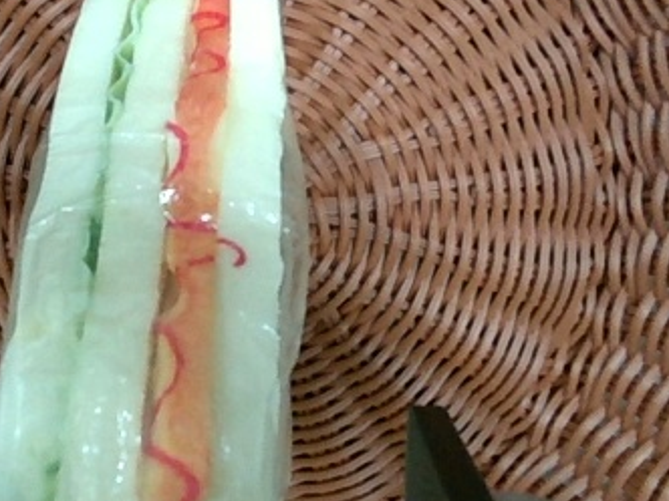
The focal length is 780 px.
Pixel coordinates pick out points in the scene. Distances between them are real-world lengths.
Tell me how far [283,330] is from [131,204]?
37mm

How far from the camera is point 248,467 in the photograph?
131 millimetres

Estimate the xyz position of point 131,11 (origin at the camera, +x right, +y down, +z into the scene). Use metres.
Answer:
(-0.047, -0.055, 0.172)

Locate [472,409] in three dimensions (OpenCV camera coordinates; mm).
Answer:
(41, 47, 244)

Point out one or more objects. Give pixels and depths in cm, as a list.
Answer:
- sandwich (160, 306): 13.7 cm
- reddish-brown wicker basket (559, 125): 22.4 cm

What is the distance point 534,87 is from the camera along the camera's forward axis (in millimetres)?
219

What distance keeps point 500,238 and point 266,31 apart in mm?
96

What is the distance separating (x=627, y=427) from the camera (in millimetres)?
228

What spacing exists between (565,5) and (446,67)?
0.123 feet

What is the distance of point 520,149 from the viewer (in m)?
0.223

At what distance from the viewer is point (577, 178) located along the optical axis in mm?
227

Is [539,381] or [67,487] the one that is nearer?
[67,487]

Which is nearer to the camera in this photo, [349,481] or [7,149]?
[7,149]

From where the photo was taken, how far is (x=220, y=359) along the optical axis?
13.6cm

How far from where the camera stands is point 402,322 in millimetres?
234

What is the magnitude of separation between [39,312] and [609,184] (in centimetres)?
16.6

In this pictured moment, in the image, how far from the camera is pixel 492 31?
21.4 centimetres

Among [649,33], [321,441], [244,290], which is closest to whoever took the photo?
[244,290]
